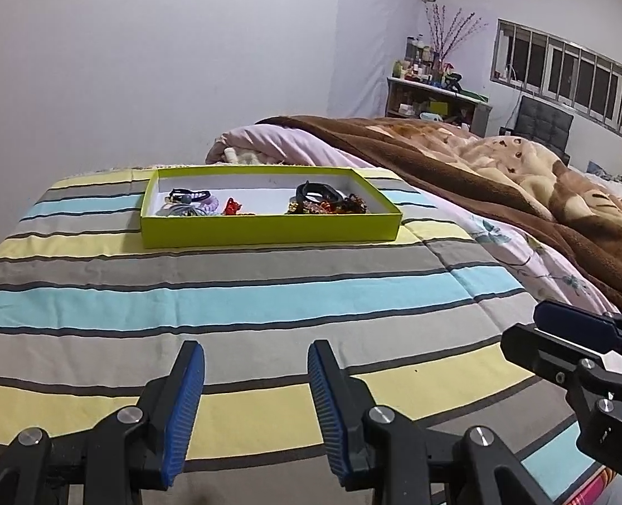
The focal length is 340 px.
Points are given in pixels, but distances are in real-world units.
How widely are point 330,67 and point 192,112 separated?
95.5cm

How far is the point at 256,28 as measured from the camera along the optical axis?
1.368 m

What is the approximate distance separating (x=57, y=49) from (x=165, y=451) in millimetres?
1343

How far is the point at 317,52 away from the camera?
1.721m

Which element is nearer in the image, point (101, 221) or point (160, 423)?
point (160, 423)

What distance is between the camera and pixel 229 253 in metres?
0.322

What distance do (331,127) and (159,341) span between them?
772 millimetres

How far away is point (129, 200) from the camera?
392mm

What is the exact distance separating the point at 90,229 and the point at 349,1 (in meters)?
2.130

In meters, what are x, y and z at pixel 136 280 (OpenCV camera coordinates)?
(-0.148, 0.024, 0.265)

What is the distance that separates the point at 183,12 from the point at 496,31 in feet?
7.614

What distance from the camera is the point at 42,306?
21.2cm

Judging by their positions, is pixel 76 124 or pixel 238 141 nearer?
pixel 238 141

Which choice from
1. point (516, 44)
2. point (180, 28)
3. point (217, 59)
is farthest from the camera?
point (516, 44)

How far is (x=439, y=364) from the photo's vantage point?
239 mm

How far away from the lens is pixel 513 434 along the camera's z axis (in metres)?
0.185

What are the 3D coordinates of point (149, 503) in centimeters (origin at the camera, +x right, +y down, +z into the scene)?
(-7.4, 12.4, 12.0)

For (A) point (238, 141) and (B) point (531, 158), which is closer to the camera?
(A) point (238, 141)

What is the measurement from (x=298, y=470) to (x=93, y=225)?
1.097 ft

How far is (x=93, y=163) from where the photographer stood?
1.108m

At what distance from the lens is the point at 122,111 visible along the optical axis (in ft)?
3.624

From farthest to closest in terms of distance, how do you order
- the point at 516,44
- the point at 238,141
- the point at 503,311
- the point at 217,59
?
the point at 516,44 > the point at 217,59 > the point at 238,141 > the point at 503,311

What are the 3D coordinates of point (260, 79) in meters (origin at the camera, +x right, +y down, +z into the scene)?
(-0.227, -0.860, 1.529)
